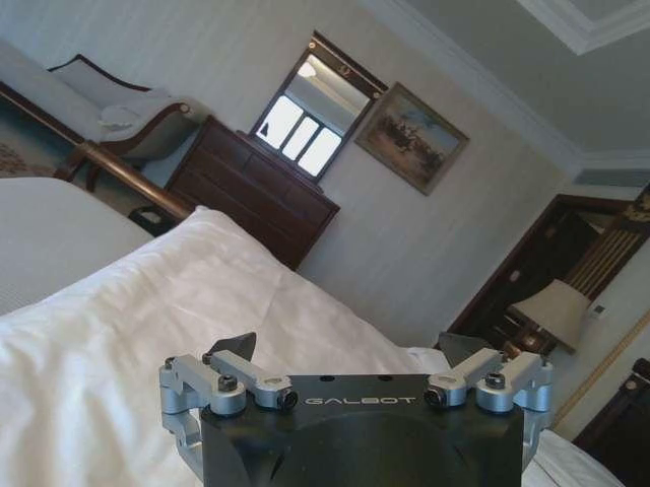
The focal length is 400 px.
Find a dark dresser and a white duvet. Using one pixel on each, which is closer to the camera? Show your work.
Dark dresser: pixel (226, 175), depth ≈ 294.3 cm
White duvet: pixel (82, 352), depth ≈ 49.9 cm
Comparison: 49.9 < 294.3
Answer: white duvet
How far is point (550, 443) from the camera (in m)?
1.684
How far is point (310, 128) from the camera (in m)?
3.345
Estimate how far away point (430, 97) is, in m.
3.367
